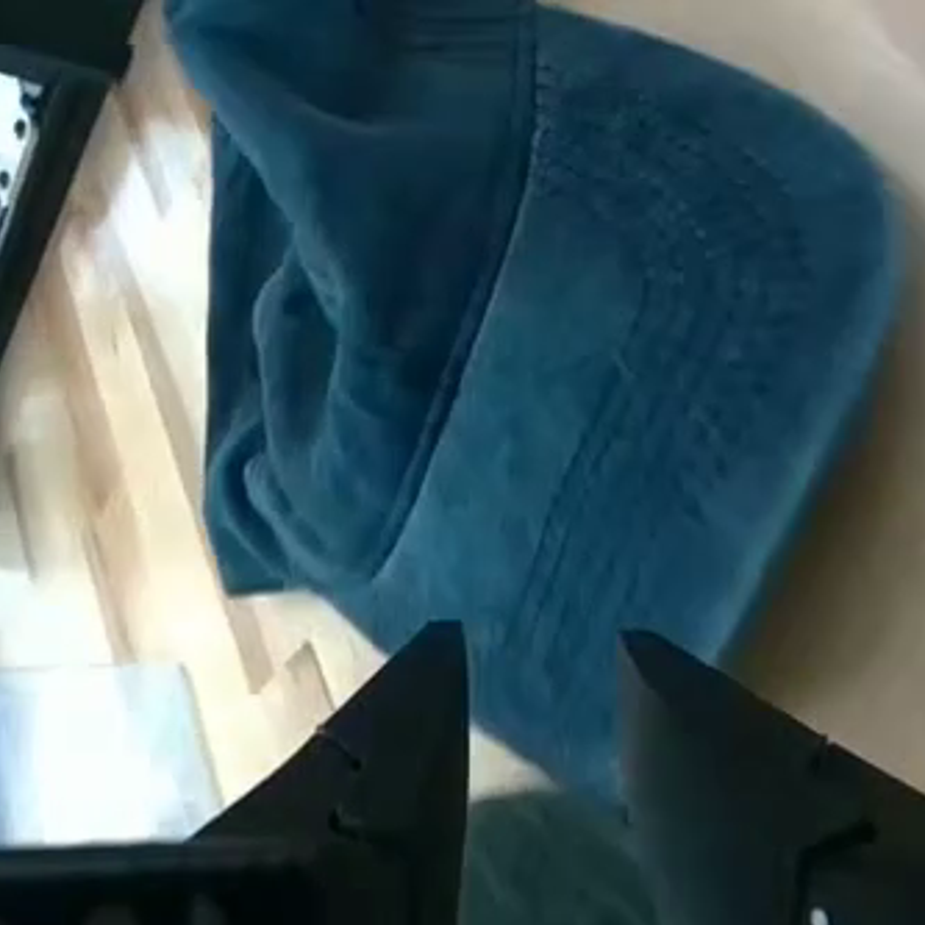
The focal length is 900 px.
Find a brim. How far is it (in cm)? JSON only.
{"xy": [698, 276], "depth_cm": 15.0}
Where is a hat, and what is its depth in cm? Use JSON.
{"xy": [551, 293], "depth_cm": 16.7}
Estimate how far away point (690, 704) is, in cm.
8.3
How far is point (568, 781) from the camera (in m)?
0.18
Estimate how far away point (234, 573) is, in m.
0.29
